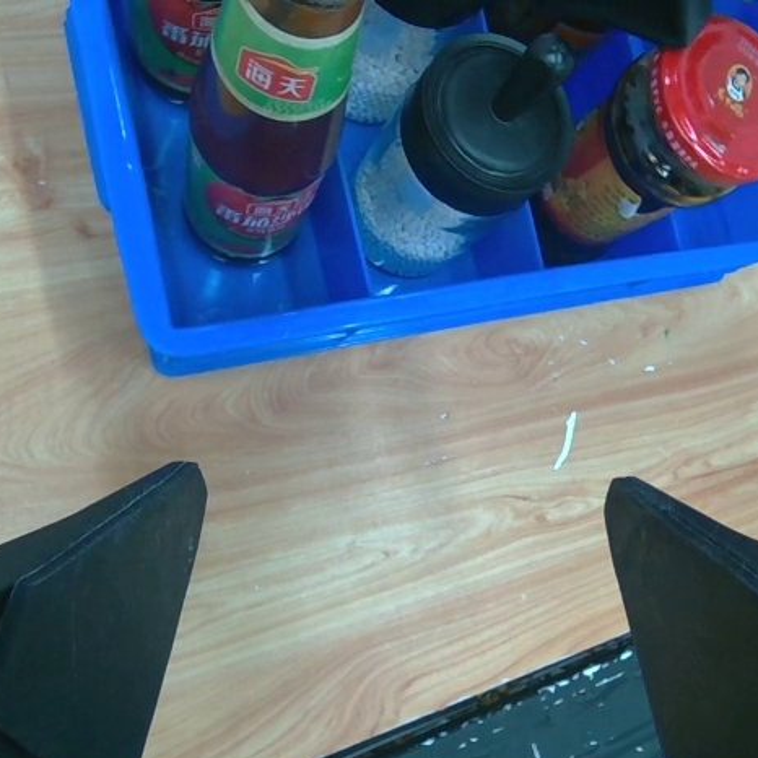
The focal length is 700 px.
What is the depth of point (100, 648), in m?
0.103
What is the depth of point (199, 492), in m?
0.150
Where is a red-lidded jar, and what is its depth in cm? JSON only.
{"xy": [687, 137], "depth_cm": 25.0}
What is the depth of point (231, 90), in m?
0.203
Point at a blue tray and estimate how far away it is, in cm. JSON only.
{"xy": [379, 304], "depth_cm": 26.2}
